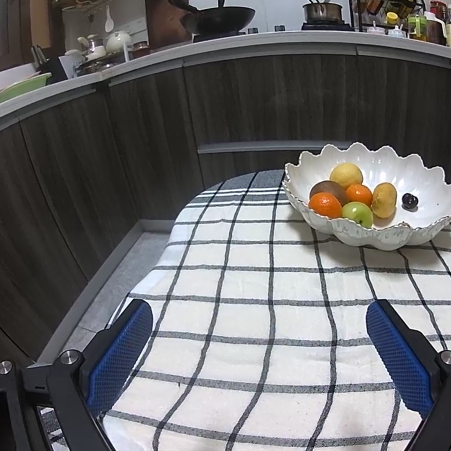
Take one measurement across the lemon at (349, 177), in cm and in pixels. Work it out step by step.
Actual span ≈ 5.1 cm
Endpoints: (335, 167), (360, 184)
Span in pixels = sqrt((360 - 335)^2 + (184 - 167)^2) = 30 px
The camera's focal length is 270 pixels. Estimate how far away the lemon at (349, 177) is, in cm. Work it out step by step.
Distance = focal length * actual span / span in pixels = 270 * 5.1 / 30 = 45.9 cm
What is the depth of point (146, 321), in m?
0.098
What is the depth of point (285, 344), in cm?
24.3
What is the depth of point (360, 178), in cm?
42.8
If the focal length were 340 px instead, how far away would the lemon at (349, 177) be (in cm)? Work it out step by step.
Distance = focal length * actual span / span in pixels = 340 * 5.1 / 30 = 57.8 cm
